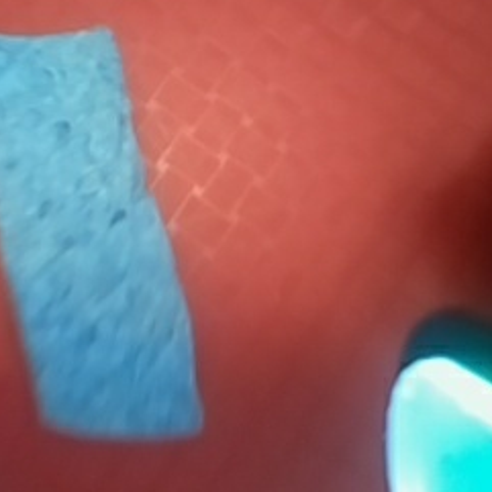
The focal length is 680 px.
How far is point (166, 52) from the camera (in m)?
0.13
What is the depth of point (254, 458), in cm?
12.2
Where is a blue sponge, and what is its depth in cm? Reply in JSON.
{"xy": [86, 252], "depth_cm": 10.5}
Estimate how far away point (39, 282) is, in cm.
10.4
